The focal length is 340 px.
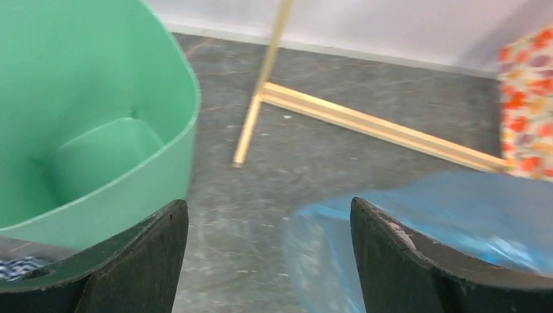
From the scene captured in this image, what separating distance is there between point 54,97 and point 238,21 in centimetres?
34.4

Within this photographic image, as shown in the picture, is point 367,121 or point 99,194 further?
point 367,121

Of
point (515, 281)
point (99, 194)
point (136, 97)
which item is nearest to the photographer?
point (515, 281)

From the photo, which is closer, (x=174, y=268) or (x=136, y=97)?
(x=174, y=268)

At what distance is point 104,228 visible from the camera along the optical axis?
324 mm

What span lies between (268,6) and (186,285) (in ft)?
1.564

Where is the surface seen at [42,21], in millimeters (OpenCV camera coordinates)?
(-237, -136, 342)

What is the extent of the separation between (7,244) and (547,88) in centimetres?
85.2

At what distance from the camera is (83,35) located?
1.235 feet

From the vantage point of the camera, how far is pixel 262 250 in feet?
1.654

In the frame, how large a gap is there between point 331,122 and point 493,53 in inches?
15.84

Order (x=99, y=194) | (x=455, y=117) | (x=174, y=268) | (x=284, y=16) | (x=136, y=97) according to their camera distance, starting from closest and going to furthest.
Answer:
1. (x=174, y=268)
2. (x=99, y=194)
3. (x=284, y=16)
4. (x=136, y=97)
5. (x=455, y=117)

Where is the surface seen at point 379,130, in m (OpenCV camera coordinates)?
(0.180, -0.046, 0.600)

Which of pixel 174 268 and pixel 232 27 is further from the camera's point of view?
pixel 232 27

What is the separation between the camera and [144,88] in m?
0.455

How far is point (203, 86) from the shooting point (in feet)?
1.928

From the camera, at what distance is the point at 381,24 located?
646 millimetres

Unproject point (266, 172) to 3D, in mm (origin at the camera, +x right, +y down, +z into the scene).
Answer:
(-16, 26, 553)

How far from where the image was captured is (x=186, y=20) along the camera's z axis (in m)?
0.620

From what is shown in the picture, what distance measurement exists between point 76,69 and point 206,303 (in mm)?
343

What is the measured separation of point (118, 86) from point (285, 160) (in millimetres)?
272

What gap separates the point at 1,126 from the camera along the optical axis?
37.5 cm

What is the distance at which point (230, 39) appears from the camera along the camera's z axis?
0.637m
